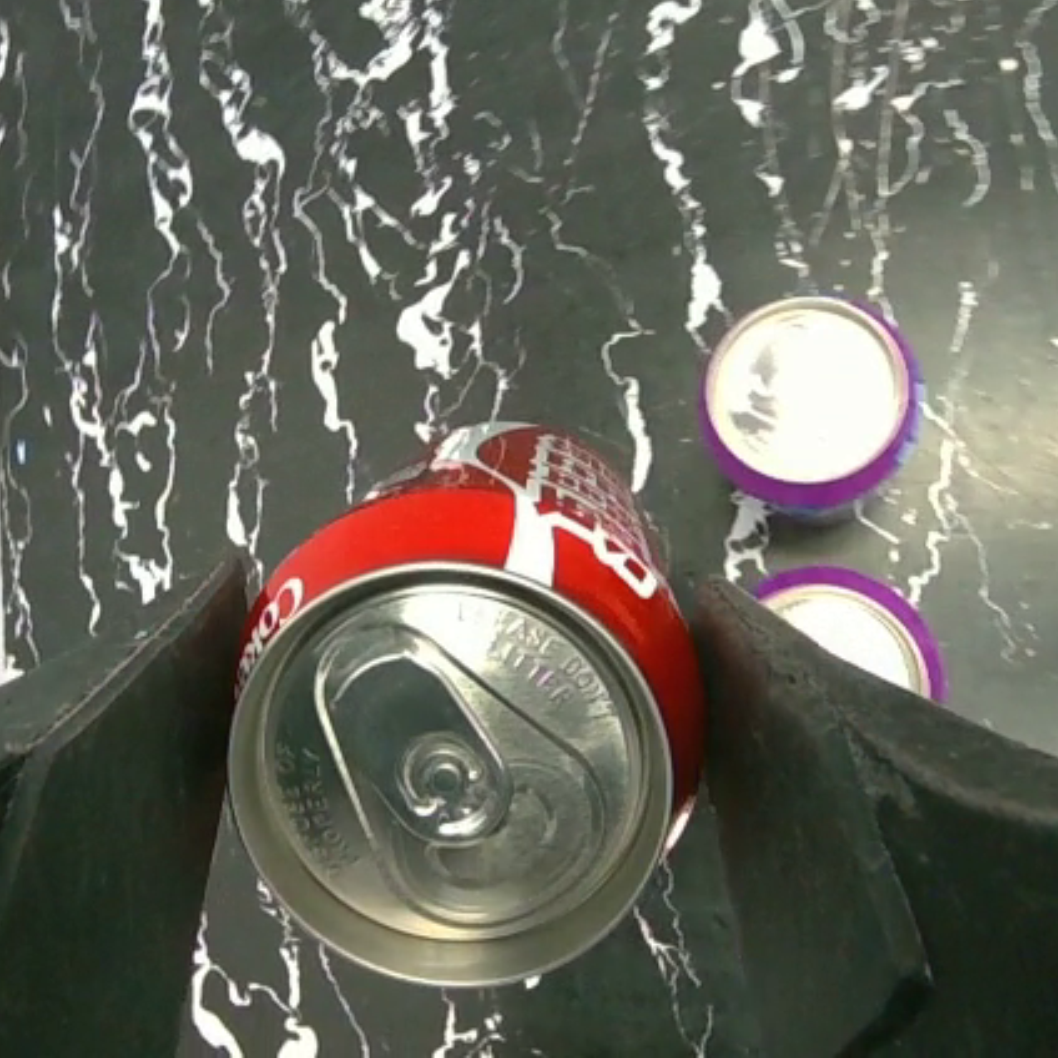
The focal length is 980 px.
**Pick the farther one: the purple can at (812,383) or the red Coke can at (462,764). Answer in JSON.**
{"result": "purple can"}

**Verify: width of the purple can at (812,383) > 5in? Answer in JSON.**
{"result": false}

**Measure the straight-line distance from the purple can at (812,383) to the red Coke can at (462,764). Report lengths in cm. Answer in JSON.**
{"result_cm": 20}

